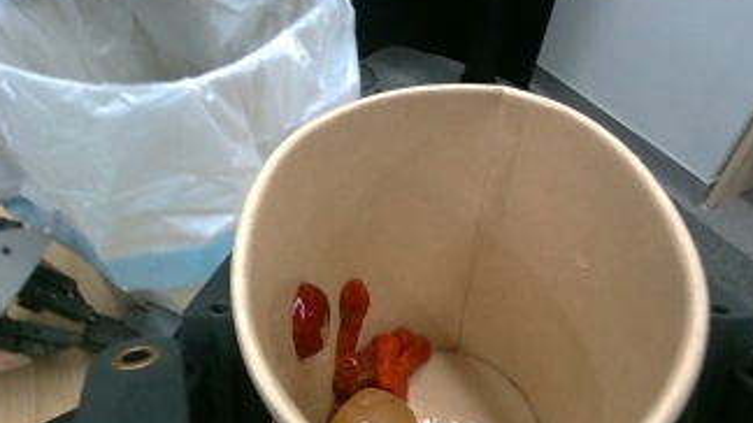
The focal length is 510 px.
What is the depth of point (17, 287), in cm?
28.2
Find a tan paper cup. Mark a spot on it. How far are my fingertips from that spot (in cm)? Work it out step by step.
Where the fingertips would meet: pixel (437, 254), depth ≈ 11.2 cm
Tan paper cup: pixel (452, 194), depth ≈ 12.4 cm
Forward = object depth - fingertip depth = 12.4 - 11.2 = 1.2 cm
Right of the fingertips ≈ 0.4 cm
Down from the fingertips ≈ -1.4 cm
Total distance = sqrt(forward^2 + right^2 + down^2) = sqrt(1.2^2 + 0.4^2 + (-1.4)^2) = 1.9 cm
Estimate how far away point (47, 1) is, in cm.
32.4
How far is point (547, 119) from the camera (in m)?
0.096
